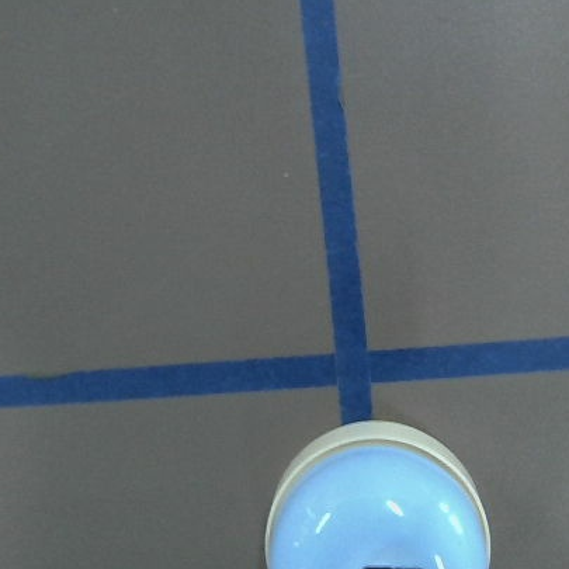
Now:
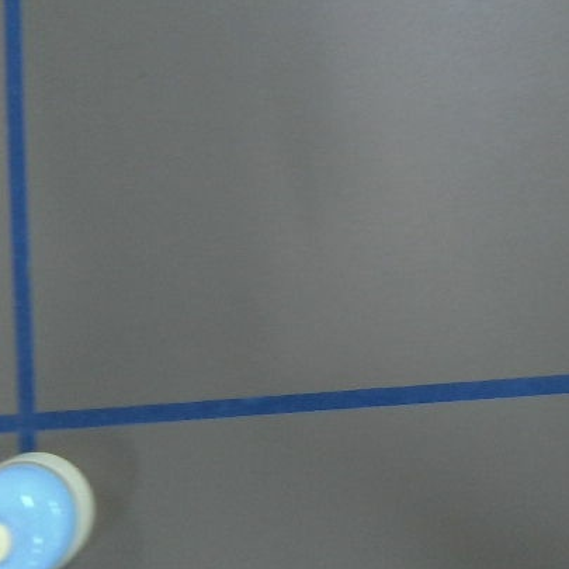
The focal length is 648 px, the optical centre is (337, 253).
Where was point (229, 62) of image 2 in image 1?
out of view
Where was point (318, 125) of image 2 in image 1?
out of view
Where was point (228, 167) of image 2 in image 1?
out of view
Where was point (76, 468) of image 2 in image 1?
[444, 447]
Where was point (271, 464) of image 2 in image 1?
out of view
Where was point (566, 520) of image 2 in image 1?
out of view
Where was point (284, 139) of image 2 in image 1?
out of view
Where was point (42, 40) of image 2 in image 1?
out of view
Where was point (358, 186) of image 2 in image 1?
out of view
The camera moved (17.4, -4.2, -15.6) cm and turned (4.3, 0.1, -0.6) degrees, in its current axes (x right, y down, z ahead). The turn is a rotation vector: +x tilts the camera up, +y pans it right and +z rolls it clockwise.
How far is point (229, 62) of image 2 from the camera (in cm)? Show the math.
Match in image 1: out of view, so can't triangulate
Depth ≈ 36.3 cm
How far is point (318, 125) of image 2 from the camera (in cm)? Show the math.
Match in image 1: out of view, so can't triangulate
Depth ≈ 35.9 cm
